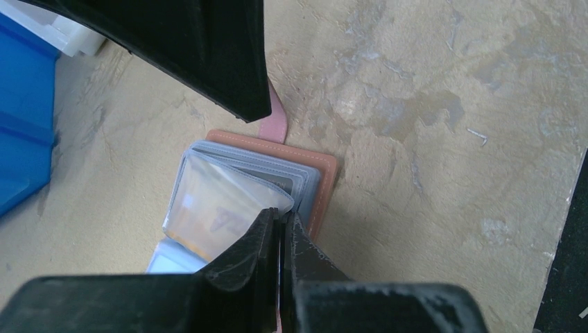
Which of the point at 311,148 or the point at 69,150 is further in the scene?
the point at 69,150

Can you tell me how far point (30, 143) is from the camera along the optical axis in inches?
11.25

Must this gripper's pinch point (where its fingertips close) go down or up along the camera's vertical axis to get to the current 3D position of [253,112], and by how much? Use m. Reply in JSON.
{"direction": "up", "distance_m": 0.049}

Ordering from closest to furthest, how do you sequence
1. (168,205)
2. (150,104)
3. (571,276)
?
(571,276) < (168,205) < (150,104)

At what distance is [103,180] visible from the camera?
0.26 m

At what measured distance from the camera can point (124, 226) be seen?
9.01 inches

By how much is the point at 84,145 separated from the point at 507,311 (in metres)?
0.35

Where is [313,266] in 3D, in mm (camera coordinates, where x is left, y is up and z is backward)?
(-4, -26, -80)

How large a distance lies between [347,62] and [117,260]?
218 millimetres

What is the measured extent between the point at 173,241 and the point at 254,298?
150 mm

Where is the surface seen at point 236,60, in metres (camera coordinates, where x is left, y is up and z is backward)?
(0.024, 0.042, -0.115)

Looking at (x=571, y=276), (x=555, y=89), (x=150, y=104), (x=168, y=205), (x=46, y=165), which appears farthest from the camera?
(x=46, y=165)

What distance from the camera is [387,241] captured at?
0.15 m

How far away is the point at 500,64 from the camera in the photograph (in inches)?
6.00

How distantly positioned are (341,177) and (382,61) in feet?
0.25

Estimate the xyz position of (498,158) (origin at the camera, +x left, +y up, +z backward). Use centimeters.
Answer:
(-9.5, 0.5, -14.0)

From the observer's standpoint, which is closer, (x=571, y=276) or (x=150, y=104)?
(x=571, y=276)

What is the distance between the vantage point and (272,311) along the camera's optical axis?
96 millimetres

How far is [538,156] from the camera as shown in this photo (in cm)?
13.4

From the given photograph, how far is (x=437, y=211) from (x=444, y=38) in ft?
0.33

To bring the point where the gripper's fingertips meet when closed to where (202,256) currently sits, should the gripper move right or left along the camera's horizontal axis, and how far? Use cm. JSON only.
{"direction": "left", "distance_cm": 4.9}

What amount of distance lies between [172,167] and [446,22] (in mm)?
208

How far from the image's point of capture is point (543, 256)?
0.403 feet

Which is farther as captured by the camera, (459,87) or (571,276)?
(459,87)

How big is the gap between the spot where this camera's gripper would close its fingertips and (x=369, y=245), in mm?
47

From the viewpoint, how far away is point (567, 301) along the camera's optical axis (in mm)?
116

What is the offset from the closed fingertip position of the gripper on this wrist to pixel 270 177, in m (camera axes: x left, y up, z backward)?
(0.008, 0.020, -0.024)
